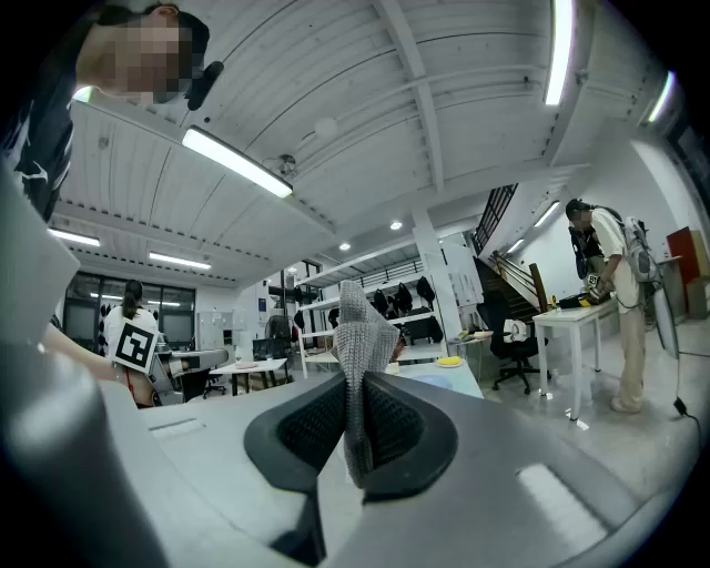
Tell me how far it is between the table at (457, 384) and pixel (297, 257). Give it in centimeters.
approximately 353.6 cm

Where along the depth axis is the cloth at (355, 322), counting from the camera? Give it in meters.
approximately 0.111 m

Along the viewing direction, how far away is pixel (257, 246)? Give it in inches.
approximately 125.2 in

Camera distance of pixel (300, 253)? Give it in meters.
approximately 3.490 m

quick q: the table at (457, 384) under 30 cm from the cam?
nope

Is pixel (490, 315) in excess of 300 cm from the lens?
nope

